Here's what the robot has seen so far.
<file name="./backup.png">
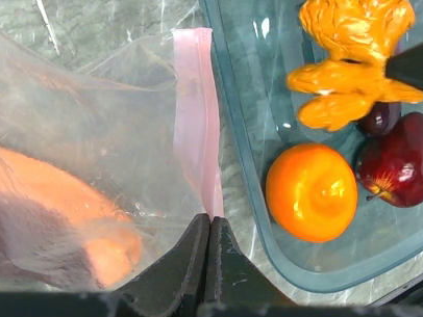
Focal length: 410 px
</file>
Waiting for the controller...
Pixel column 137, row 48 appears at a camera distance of 31.8 centimetres.
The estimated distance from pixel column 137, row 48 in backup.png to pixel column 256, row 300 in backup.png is 27.4 centimetres.
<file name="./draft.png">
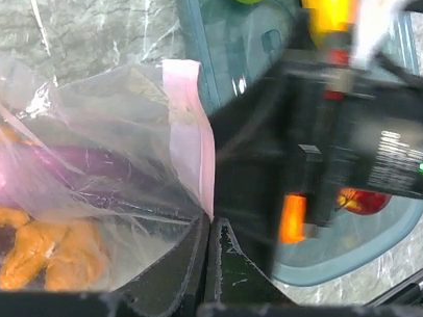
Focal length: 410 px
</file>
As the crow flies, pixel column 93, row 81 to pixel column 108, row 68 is 2.3 centimetres.
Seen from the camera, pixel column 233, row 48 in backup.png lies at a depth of 34.8 centimetres.
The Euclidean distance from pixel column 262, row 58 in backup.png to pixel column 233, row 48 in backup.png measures 3.0 centimetres.
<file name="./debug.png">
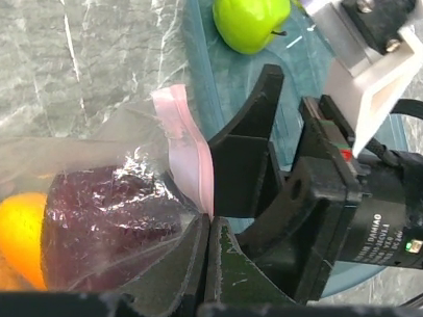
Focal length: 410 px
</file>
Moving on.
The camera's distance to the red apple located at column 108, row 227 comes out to 18.0 centimetres.
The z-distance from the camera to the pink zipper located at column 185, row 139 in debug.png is 17.2 centimetres.
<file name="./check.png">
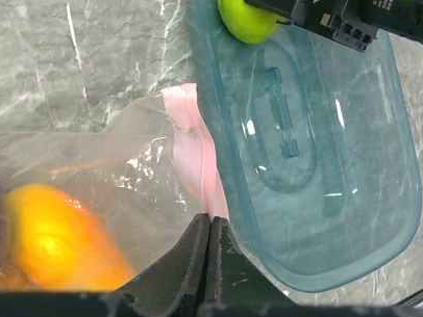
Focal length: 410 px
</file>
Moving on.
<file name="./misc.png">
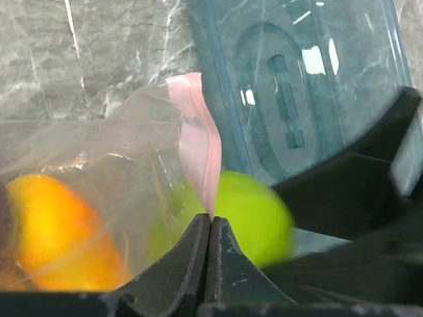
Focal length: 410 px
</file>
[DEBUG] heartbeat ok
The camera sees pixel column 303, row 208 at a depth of 24.4 centimetres.
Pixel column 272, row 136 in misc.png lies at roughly 44.4 centimetres from the camera.
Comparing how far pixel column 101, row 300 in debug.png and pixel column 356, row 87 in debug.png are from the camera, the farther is pixel column 356, row 87 in debug.png.
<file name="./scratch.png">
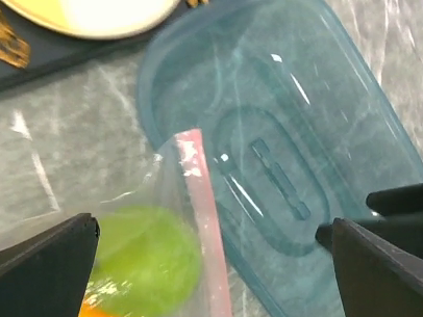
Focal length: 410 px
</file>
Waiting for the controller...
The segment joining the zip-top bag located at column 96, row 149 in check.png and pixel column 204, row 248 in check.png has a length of 27.3 centimetres.
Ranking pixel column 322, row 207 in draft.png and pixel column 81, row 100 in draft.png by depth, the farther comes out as pixel column 81, row 100 in draft.png.
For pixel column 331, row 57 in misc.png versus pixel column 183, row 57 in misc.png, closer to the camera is pixel column 183, row 57 in misc.png.
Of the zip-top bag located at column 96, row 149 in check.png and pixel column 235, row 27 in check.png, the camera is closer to the zip-top bag located at column 96, row 149 in check.png.
